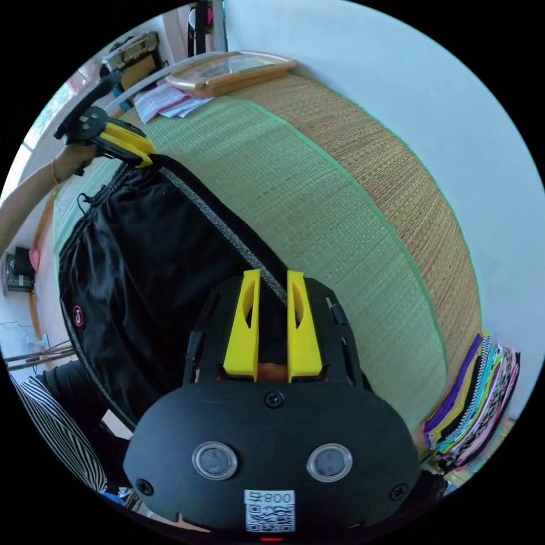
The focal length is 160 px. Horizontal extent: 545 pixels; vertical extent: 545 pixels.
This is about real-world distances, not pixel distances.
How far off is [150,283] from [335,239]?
338 mm

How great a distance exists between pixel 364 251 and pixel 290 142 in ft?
0.91

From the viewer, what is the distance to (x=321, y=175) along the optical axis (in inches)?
10.66

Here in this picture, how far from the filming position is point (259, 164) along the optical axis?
10.55 inches

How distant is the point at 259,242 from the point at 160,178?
26.1cm

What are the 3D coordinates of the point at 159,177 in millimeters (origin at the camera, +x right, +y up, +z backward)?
(-245, 210, -245)

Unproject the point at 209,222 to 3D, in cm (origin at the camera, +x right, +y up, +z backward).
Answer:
(-11.2, 9.4, -25.1)

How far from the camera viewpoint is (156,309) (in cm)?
23.3

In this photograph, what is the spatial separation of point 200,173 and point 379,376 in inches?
21.98

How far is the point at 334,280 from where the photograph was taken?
26.3 cm

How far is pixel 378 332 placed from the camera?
0.26 meters

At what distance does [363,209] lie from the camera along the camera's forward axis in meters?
0.27

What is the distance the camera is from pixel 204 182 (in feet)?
0.86

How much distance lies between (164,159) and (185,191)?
123mm

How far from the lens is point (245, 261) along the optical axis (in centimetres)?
25.2

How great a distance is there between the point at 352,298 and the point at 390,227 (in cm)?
17.1

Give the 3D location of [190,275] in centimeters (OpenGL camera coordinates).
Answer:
(-14.2, 0.4, -24.6)

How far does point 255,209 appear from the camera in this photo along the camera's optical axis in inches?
10.37
